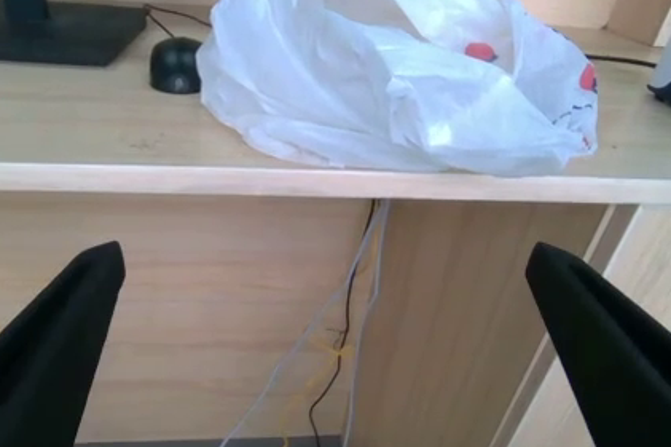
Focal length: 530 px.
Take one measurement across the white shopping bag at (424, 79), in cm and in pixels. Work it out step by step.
True size ≈ 29.0 cm
Edges: (201, 79), (595, 79)
Size in pixels = 595 − 201 = 394 px
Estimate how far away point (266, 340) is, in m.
0.980
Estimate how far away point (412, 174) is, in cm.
33.0
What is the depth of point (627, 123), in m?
0.427
